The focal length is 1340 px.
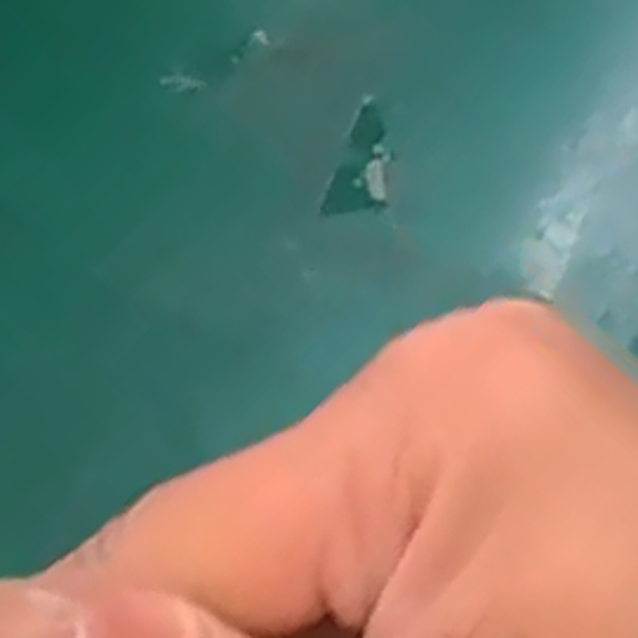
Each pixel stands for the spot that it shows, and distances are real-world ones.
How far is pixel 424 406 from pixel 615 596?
0.03 metres

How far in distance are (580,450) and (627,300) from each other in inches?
4.35

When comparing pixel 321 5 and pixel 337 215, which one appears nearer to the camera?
pixel 337 215

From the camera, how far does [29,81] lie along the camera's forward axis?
0.861ft

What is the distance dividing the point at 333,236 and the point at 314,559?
0.376 ft

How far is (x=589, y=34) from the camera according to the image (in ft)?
0.91

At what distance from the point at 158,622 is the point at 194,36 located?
0.16 m

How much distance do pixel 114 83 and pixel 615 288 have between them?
10.5 centimetres

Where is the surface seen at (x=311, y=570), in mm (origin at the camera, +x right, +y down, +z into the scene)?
(-1, 27, 141)

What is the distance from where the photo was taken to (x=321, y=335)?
0.782 feet

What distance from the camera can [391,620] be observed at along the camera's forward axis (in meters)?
0.14

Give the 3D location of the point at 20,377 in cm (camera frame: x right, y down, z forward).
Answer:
(-5.4, 1.1, 23.9)

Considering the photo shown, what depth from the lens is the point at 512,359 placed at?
0.462 feet

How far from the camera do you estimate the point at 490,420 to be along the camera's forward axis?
136mm

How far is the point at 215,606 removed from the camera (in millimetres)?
143

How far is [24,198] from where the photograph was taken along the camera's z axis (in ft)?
0.83

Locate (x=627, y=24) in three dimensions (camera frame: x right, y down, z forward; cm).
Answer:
(6.3, -6.1, 27.8)

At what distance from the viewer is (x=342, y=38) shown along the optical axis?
0.27 metres

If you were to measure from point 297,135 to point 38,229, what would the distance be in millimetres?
53
